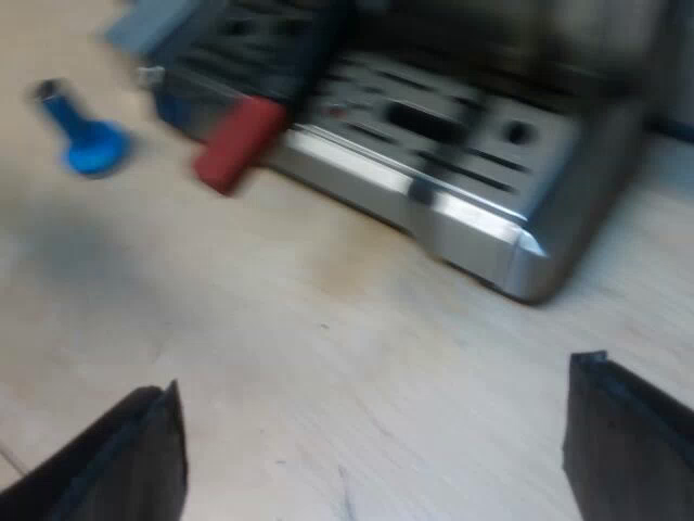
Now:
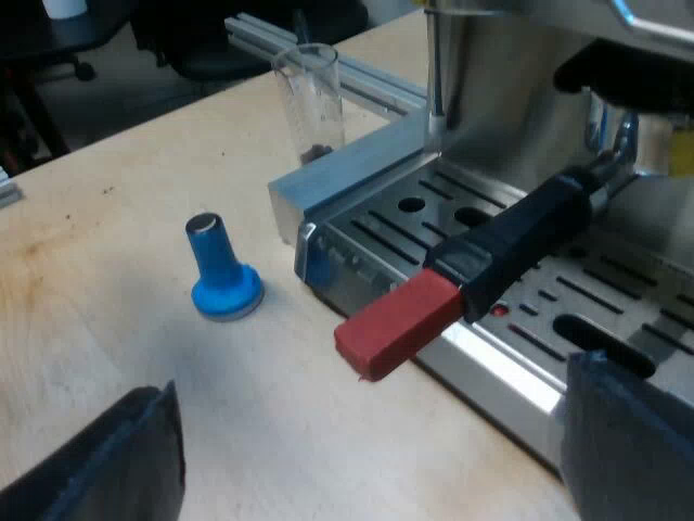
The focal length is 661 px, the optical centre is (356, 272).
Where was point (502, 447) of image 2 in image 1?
[366, 224]
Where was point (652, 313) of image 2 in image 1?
[461, 84]
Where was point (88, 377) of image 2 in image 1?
out of view
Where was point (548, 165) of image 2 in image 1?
out of view
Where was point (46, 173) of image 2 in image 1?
out of view
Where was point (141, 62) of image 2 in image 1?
out of view
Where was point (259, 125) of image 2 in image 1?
out of view
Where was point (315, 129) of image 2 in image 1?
out of view
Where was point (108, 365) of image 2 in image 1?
[9, 241]
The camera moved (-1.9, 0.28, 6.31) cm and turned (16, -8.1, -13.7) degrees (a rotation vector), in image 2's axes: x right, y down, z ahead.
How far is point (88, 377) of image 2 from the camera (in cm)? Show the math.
Same point in image 1: out of view, so can't triangulate
Estimated depth ~ 44.5 cm
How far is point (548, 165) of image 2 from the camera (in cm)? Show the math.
Same point in image 1: out of view, so can't triangulate
Estimated depth ~ 41.9 cm
